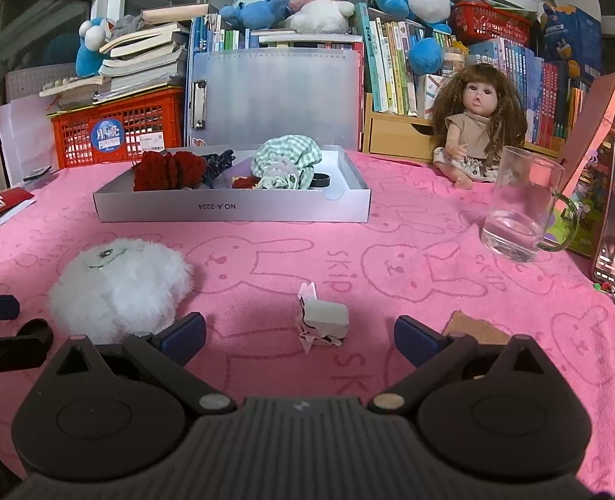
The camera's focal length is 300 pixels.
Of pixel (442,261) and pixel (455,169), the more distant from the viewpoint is pixel (455,169).
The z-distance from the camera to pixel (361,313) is 18.3 centimetres.
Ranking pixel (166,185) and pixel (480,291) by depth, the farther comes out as pixel (166,185).
